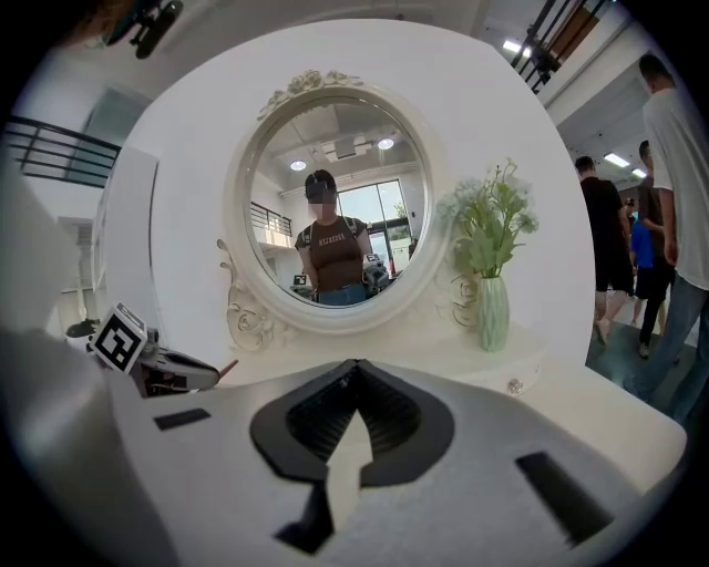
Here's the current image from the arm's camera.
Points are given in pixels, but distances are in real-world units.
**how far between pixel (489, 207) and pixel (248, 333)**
555 mm.

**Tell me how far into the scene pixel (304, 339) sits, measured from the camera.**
361 mm.

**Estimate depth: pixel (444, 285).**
307 mm.

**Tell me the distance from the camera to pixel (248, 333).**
369 mm.

